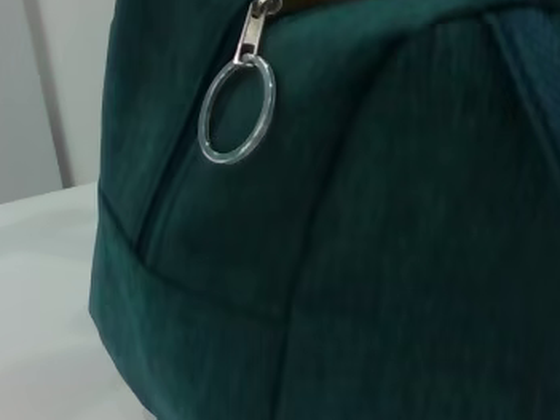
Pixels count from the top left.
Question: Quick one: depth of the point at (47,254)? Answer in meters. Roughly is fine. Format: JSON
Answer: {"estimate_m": 0.62}

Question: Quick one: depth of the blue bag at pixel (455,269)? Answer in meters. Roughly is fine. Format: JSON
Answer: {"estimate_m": 0.23}

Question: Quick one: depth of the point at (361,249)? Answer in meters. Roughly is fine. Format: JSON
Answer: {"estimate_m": 0.23}

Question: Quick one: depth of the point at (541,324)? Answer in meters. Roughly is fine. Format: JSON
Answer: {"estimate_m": 0.24}

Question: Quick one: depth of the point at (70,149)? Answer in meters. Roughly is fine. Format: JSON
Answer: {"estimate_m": 1.40}

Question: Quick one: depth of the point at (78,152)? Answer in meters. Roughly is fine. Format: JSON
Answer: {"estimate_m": 1.38}

